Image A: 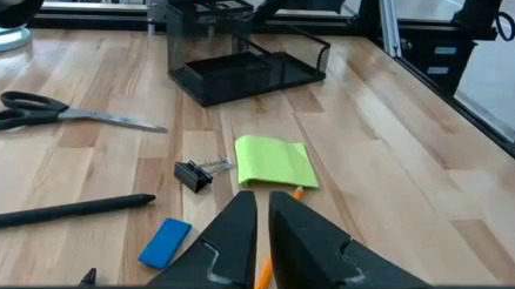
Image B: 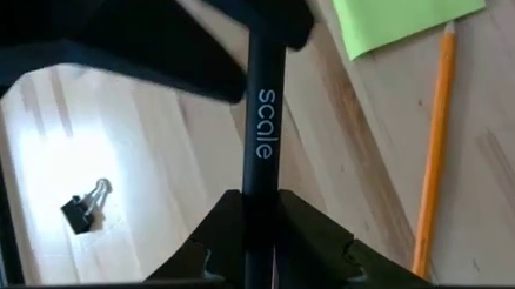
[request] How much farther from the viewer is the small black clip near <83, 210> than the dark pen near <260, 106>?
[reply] approx. 26.4 cm
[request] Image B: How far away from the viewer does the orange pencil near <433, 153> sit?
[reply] approx. 21.5 cm
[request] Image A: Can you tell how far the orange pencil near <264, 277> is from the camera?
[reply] approx. 26.5 cm
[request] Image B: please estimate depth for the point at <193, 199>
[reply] approx. 29.6 cm
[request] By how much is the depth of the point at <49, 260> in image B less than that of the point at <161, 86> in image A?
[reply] 11.6 cm
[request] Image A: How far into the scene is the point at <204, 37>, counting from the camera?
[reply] approx. 51.7 cm
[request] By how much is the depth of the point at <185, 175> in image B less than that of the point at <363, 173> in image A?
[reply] 8.1 cm
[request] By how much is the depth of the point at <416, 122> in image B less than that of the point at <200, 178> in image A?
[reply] 11.1 cm
